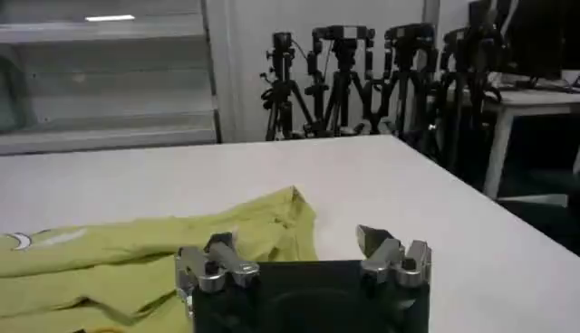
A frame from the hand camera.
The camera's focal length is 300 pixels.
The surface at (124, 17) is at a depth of 1.30 m.
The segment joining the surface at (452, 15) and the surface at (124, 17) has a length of 1.65 m.
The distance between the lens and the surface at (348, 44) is 1.20 m.
